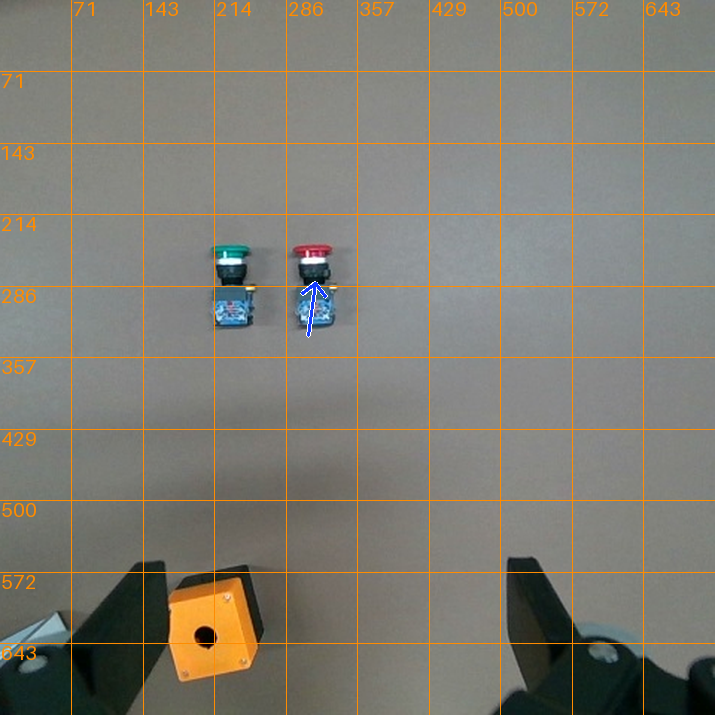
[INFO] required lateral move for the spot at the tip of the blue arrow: left
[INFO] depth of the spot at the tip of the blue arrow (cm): 56.1
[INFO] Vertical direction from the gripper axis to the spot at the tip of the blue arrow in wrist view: up
